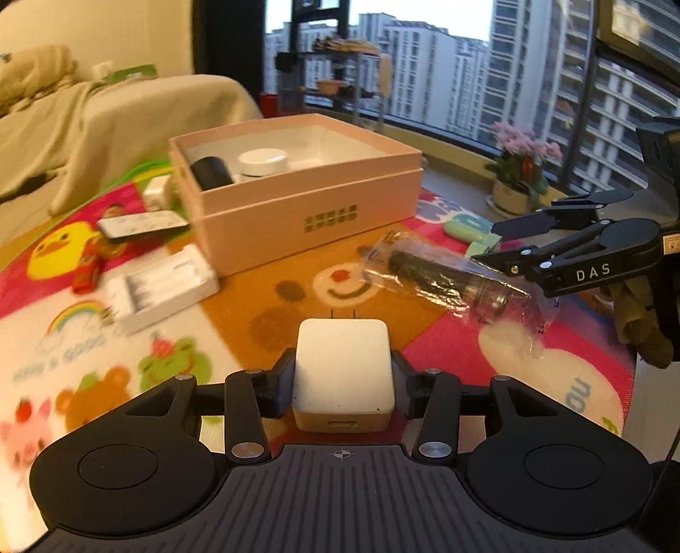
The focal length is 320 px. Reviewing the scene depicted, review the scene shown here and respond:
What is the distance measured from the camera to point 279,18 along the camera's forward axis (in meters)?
2.413

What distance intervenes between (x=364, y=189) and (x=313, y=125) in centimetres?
20.0

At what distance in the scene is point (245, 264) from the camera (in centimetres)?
22.6

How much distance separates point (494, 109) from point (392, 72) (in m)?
0.773

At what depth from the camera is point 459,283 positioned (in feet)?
0.647

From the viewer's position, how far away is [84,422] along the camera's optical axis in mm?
119

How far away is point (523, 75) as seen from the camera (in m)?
1.544

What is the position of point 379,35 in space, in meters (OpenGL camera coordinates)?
(0.319, 1.988, -2.014)

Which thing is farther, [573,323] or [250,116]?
[250,116]

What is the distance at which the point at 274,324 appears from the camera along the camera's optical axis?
191 millimetres

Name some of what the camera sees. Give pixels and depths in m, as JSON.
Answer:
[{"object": "dark tube", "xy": [446, 277], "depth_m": 0.202}, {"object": "white plug adapter", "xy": [343, 370], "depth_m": 0.124}, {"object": "white battery case", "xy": [162, 289], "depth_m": 0.199}, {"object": "open pink box", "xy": [298, 213], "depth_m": 0.225}, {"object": "black cylinder", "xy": [211, 172], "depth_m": 0.270}, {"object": "remote", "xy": [140, 226], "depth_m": 0.230}]

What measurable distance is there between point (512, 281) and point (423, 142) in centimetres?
217.3

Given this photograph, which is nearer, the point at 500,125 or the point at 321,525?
the point at 321,525

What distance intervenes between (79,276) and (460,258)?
0.978ft

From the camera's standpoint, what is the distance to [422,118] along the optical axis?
220.8 centimetres

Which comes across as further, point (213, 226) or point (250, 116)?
point (250, 116)

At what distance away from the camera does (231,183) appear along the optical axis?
28.1 centimetres

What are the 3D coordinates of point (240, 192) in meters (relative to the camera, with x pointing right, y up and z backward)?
(-0.064, 0.057, -0.193)
